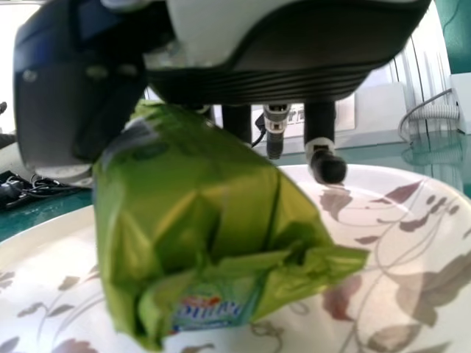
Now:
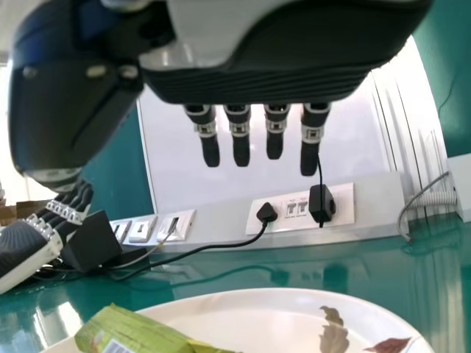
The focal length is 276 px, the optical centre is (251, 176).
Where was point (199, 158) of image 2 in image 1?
hidden
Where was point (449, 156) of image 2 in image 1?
[452, 72]
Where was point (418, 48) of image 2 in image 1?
out of view
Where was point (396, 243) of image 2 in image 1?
[397, 149]
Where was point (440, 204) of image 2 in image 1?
[442, 117]
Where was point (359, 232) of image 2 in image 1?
[360, 137]
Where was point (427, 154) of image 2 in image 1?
[431, 70]
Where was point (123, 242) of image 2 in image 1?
hidden
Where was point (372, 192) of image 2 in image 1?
[373, 101]
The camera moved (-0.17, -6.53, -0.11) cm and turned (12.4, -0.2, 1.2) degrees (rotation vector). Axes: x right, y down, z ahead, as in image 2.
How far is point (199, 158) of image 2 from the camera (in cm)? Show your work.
Same point in image 1: hidden, so can't triangulate
Estimated depth ≈ 71.0 cm
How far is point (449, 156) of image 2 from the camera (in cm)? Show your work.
Same point in image 1: (452, 72)
Lens distortion: too large to triangulate
Estimated depth ≈ 42.9 cm
